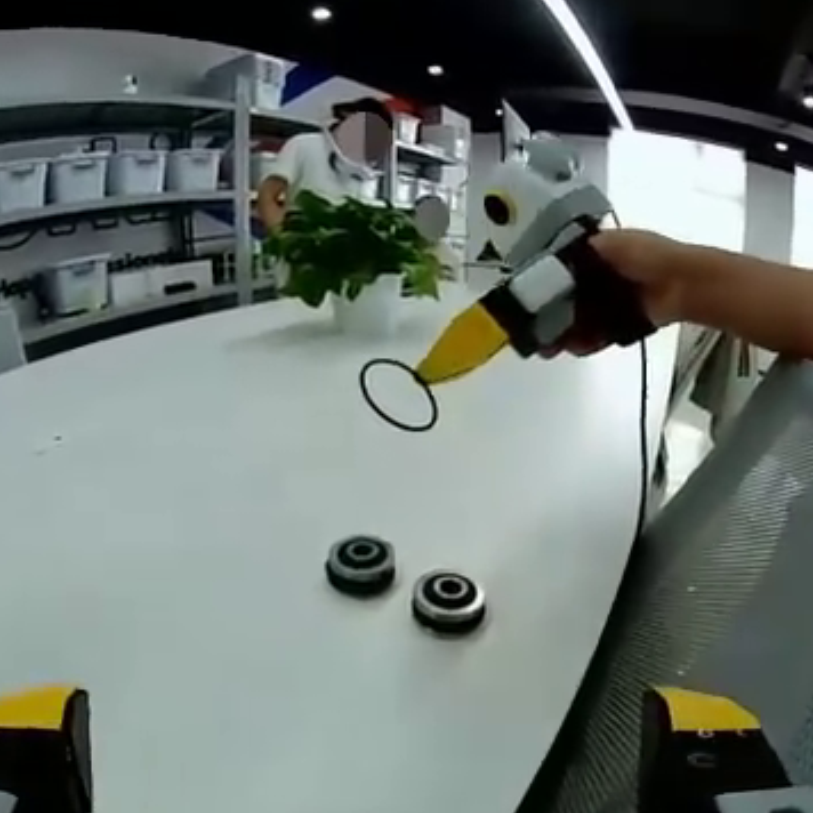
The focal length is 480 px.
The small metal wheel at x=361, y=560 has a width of 4.1 centimetres.
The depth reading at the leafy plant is 84.0 centimetres.
